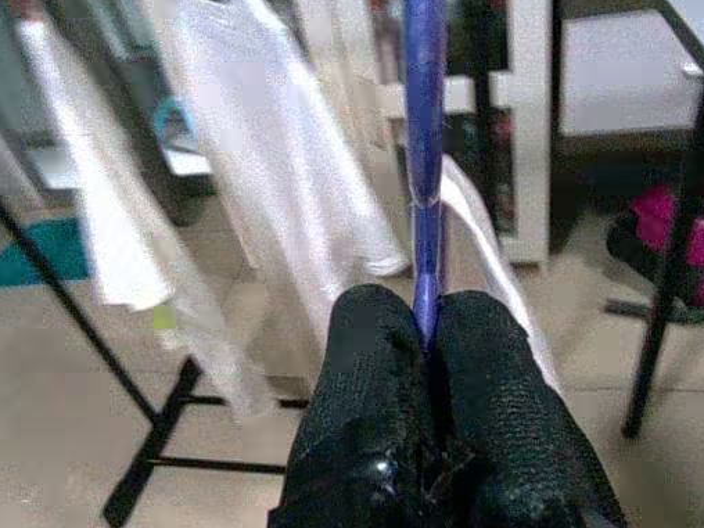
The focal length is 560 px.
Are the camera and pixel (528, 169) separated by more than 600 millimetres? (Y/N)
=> Y
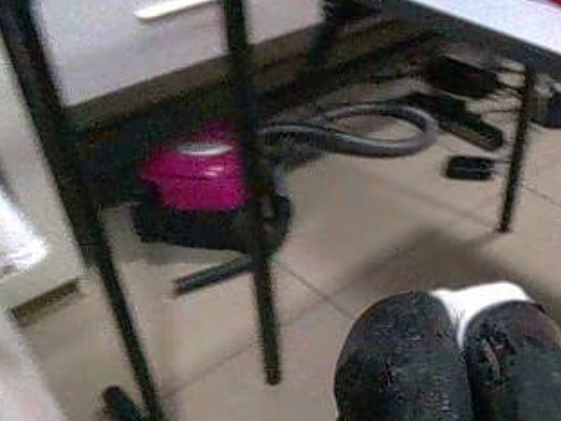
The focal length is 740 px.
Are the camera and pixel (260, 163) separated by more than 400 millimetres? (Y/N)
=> Y
